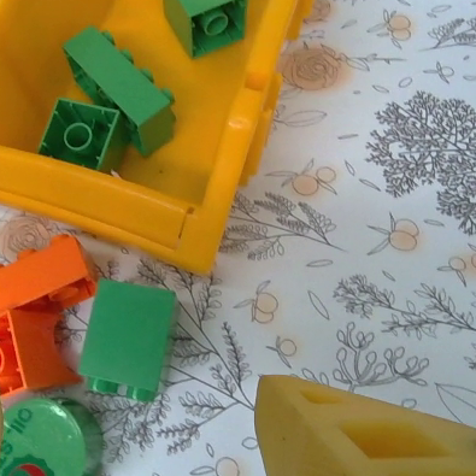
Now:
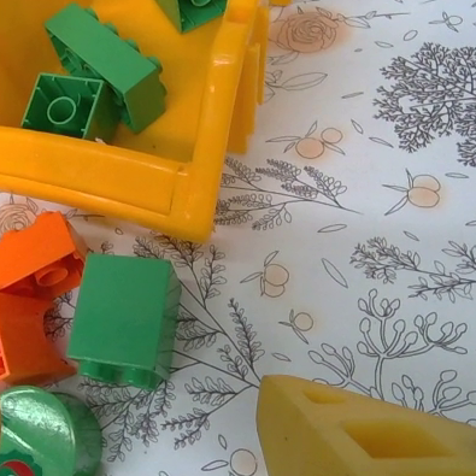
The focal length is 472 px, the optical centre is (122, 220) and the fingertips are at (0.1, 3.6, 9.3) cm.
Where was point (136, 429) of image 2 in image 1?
[134, 434]
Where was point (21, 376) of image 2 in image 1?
[34, 387]
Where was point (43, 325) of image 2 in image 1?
[53, 336]
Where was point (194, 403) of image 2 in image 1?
[187, 414]
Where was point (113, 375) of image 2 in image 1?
[117, 389]
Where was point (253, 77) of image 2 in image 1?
[263, 134]
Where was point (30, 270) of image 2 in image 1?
[45, 291]
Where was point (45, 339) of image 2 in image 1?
[54, 349]
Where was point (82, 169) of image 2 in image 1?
[97, 199]
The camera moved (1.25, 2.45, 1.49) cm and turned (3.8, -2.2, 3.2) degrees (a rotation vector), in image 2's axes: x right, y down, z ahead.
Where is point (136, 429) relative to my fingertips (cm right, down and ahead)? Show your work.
Same point in image 1: (134, 434)
Lens distortion: small
With the camera's turn undone = (134, 434) rotated by (-3.8, 2.2, -3.2) degrees = (166, 472)
Disparity in y = 472 - 429 = 43 px
Pixels from centre = 472 - 220 = 252 px
Depth = (focal length * move down - pixels from centre * move ahead) / disparity = (472 * 2.45 - 252 * 1.49) / 43 = (1156.4 - 375.48) / 43 = 780.92 / 43 = 18.2 cm
Right of the camera = (x - centre x) * depth / focal length = (136 - 122) * 18.2 / 472 = 0.5 cm
Down from the camera = (y - centre y) * depth / focal length = (429 - 220) * 18.2 / 472 = 8.1 cm
Offset = (right, down, depth) - fingertips = (0.5, 8.1, 18.2) - (0.1, 3.6, 9.3) = (0.4, 4.5, 8.9) cm
Would closing now pinch that exact spot? no
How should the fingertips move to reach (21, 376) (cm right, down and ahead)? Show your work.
Same point in image 1: (34, 387)
Lens distortion: small
With the camera's turn undone = (34, 387) rotated by (-3.8, 2.2, -3.2) degrees = (61, 426)
Disparity in y = 426 - 376 = 50 px
Pixels from centre = 426 - 220 = 206 px
Depth = (focal length * move down - pixels from centre * move ahead) / disparity = (472 * 2.45 - 206 * 1.49) / 50 = (1156.4 - 306.94) / 50 = 849.46 / 50 = 17.0 cm
Right of the camera = (x - centre x) * depth / focal length = (21 - 122) * 17.0 / 472 = -3.6 cm
Down from the camera = (y - centre y) * depth / focal length = (376 - 220) * 17.0 / 472 = 5.6 cm
Offset = (right, down, depth) - fingertips = (-3.6, 5.6, 17.0) - (0.1, 3.6, 9.3) = (-3.7, 2.0, 7.7) cm
Would closing now pinch that exact spot? no
